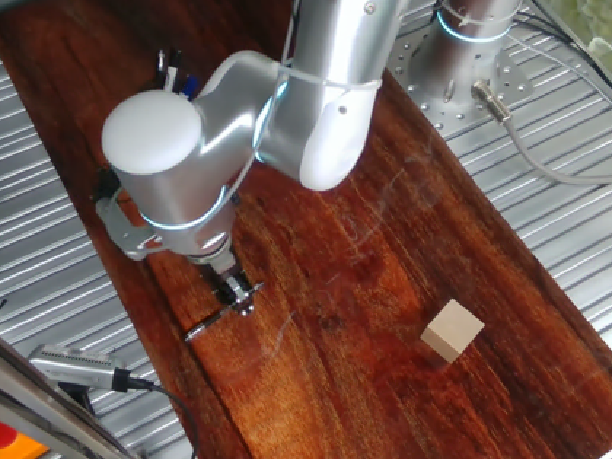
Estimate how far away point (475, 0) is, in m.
1.009
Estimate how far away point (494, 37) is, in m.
1.076
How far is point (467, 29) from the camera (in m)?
1.062
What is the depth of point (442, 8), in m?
1.083
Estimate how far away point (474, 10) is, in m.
1.025
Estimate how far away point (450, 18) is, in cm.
106.7
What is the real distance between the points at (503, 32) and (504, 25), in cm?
1.9
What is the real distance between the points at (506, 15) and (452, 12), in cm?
8.2
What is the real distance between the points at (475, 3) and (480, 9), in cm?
1.2
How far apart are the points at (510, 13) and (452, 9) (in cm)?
8.9
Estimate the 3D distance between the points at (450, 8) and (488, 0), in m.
0.070
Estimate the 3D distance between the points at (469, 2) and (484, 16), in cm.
3.4
